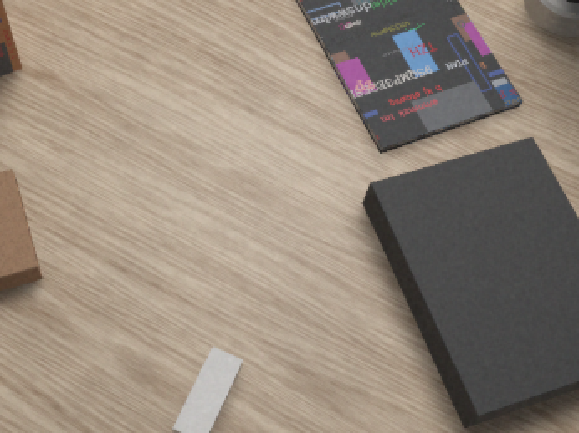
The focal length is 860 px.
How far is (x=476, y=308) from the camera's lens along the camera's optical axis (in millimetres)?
745

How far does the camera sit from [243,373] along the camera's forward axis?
74.0 cm

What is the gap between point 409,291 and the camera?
0.773 m

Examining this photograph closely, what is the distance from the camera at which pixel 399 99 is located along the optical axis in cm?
87.7

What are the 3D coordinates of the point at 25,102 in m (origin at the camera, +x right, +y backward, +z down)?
(-0.262, -0.845, -0.113)

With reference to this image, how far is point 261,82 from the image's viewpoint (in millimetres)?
883

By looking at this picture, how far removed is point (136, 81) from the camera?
87.0cm

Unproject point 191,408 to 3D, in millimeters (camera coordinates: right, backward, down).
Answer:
(-81, -702, 158)

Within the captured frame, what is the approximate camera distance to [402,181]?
797mm

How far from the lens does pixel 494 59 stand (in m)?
0.912

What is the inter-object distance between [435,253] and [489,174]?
0.100 m

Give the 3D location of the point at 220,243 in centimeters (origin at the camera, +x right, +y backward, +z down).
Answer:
(-6.4, -79.6, 2.5)

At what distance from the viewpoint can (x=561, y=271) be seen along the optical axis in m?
0.770

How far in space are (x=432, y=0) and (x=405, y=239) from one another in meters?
0.310
